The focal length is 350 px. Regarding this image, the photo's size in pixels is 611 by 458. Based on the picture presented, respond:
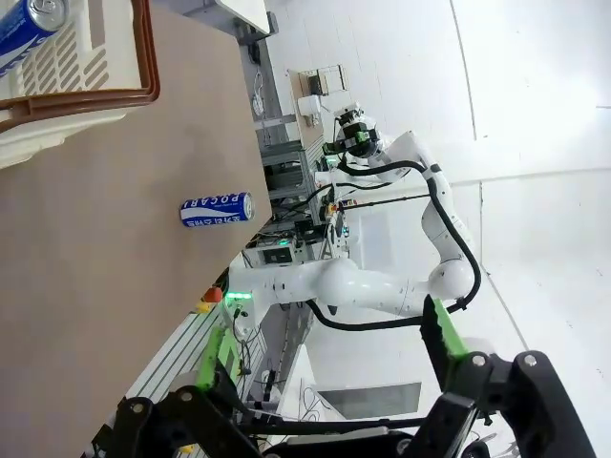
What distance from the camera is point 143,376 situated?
2.031 feet

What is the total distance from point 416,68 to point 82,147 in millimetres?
4447

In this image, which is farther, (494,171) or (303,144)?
(494,171)

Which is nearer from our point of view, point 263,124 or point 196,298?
point 196,298

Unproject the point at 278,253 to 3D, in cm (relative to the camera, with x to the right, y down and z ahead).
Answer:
(-25.6, 17.1, 312.5)

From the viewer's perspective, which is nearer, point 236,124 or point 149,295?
point 149,295

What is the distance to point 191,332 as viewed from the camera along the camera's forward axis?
2.691ft

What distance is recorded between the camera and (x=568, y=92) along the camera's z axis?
346.4cm

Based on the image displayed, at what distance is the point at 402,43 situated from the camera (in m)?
3.852

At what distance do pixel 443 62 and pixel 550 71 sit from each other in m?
1.546

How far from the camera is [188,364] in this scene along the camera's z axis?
78.4 cm

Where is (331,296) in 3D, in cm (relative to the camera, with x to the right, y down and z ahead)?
(6.7, 16.5, 91.2)

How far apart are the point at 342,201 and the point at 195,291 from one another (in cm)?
296.9

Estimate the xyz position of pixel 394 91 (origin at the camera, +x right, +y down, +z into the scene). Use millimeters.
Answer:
(1141, -1856, 4137)

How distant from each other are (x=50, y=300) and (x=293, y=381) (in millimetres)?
1059

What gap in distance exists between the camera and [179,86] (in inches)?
24.91

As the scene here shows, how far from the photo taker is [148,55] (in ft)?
0.759

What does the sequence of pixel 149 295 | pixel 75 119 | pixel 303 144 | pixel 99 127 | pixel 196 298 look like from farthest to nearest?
pixel 303 144
pixel 196 298
pixel 149 295
pixel 99 127
pixel 75 119

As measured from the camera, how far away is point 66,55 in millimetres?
238

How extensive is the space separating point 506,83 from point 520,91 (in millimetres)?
231

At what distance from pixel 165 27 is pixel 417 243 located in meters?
4.247

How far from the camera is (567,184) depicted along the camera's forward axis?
12.785 ft

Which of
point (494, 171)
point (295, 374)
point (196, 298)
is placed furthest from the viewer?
point (494, 171)
